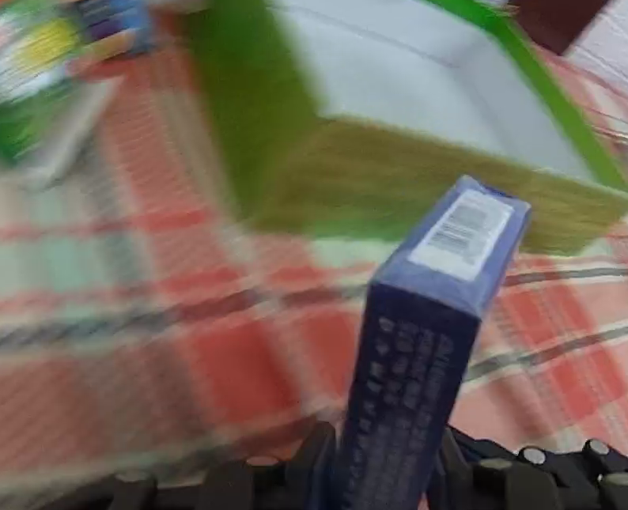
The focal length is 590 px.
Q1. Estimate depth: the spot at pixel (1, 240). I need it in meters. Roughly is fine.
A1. 0.18 meters.

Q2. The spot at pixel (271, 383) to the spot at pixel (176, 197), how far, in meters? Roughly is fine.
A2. 0.08 meters.

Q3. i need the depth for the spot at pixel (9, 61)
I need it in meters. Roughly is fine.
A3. 0.18 meters.

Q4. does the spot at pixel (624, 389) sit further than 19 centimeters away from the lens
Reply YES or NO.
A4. YES.

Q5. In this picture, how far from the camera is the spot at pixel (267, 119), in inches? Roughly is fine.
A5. 9 inches.

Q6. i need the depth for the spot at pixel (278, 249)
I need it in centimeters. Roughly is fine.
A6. 24 centimeters.

